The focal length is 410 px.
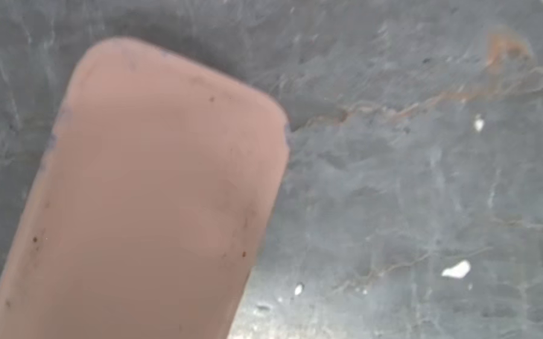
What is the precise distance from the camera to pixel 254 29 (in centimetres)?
14.6

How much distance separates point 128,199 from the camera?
10.8 centimetres

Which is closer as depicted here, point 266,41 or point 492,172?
point 266,41

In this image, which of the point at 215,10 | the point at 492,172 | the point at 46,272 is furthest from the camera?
the point at 492,172

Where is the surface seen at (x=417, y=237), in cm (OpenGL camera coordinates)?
(5.3, -2.4, -17.7)

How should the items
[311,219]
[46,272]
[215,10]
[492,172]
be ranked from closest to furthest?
[46,272]
[215,10]
[311,219]
[492,172]

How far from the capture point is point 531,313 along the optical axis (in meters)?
0.20

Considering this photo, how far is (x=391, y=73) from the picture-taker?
0.17 m

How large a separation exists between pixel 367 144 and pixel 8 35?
0.14m

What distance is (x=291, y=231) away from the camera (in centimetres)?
16.0

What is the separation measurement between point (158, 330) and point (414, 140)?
0.12 metres

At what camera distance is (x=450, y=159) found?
177mm

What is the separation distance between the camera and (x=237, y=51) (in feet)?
0.48

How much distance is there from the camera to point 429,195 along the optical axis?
17.6cm

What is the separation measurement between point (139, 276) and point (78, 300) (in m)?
0.02

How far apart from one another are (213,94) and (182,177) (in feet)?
0.08

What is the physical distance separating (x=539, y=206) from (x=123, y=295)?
167mm

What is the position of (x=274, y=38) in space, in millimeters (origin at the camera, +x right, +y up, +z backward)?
(0, 45, -149)

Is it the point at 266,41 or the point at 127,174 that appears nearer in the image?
the point at 127,174

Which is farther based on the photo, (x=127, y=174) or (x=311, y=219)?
(x=311, y=219)

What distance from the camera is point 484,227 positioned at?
0.19m

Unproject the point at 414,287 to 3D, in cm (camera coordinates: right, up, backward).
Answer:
(5.2, -4.2, -17.9)

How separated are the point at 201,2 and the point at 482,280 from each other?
0.492 feet
